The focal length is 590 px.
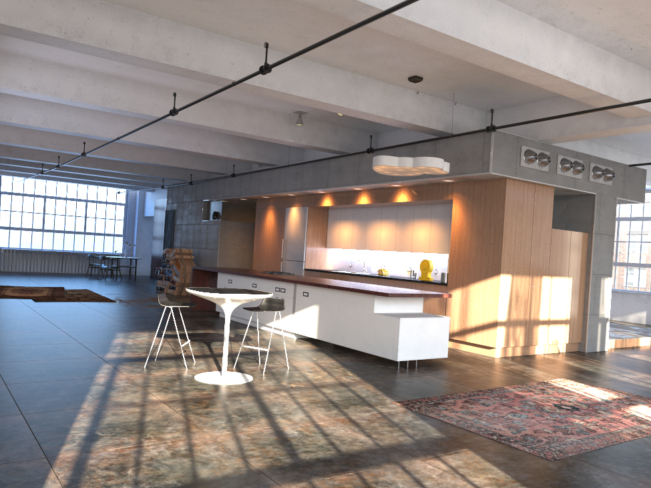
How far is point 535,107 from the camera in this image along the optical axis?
9089 mm

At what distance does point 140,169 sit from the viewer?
59.8ft

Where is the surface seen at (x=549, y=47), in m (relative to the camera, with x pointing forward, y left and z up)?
(6.21, -2.37, 2.08)

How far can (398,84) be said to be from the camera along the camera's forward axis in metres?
8.73

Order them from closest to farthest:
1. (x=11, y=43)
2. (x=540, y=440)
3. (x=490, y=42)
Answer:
1. (x=540, y=440)
2. (x=490, y=42)
3. (x=11, y=43)

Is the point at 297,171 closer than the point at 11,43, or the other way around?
the point at 11,43

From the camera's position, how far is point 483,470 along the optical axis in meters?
3.97

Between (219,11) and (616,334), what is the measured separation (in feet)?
31.6

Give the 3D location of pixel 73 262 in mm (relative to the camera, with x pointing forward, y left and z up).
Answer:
(23951, 10010, -750)

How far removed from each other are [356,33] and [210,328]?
570 cm

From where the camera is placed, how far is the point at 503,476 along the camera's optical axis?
387 centimetres

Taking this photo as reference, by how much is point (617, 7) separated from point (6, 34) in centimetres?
615

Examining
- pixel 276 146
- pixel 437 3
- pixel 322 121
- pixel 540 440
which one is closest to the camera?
pixel 540 440

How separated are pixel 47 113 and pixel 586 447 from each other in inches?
430

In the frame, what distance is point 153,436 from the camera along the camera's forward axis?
4336mm

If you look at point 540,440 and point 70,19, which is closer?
point 540,440

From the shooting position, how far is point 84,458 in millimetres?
3834

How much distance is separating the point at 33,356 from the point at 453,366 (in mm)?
5217

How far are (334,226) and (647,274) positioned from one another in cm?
917

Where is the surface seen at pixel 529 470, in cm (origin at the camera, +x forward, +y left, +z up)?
(401, -141, -157)

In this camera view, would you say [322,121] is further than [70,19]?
Yes

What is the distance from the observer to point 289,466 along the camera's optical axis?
3.87 metres

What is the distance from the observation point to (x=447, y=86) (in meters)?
8.65
